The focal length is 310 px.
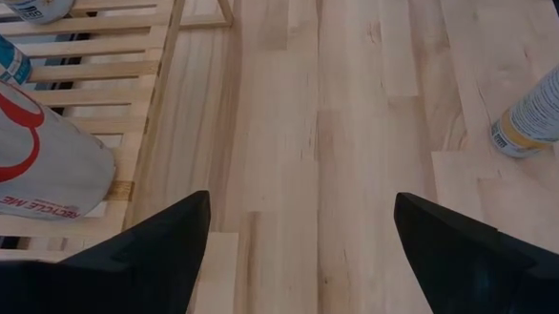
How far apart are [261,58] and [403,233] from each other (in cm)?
40.2

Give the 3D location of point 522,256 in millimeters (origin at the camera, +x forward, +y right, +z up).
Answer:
(63, 51, -21)

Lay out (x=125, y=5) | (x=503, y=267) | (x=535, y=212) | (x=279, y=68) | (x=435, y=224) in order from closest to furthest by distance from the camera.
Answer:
1. (x=503, y=267)
2. (x=435, y=224)
3. (x=125, y=5)
4. (x=535, y=212)
5. (x=279, y=68)

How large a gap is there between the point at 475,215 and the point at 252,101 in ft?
1.02

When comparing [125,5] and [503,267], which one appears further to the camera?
[125,5]

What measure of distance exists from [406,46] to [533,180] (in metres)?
0.23

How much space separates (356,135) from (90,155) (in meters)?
0.30

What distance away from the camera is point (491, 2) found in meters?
0.45

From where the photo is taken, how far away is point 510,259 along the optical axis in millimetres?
62

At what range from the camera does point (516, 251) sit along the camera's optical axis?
65 millimetres

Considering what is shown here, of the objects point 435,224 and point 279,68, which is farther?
point 279,68

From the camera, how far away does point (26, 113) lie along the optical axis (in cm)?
15.4

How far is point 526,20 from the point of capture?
43.1 cm

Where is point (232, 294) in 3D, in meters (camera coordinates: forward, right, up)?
(0.344, -0.053, -0.153)

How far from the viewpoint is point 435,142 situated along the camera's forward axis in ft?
1.25

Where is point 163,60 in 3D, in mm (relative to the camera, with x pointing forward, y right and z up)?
(269, -101, 84)

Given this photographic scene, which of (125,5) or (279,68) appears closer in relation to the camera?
(125,5)

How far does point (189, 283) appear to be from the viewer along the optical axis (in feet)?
0.29

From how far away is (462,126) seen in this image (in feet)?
1.26

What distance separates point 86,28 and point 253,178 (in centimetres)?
23.4

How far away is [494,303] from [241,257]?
31.7 cm

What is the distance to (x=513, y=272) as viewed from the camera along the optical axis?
0.199 ft

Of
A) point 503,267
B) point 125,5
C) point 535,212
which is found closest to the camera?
point 503,267
